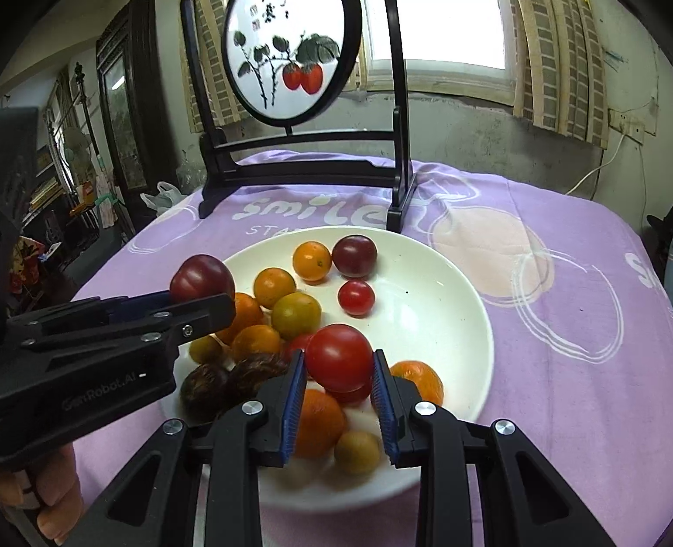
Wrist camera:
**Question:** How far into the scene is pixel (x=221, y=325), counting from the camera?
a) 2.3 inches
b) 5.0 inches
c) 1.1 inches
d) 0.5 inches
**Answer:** b) 5.0 inches

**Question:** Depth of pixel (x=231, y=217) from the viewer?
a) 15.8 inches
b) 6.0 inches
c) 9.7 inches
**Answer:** a) 15.8 inches

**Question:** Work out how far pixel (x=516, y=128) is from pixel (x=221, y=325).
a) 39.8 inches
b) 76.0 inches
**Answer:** a) 39.8 inches

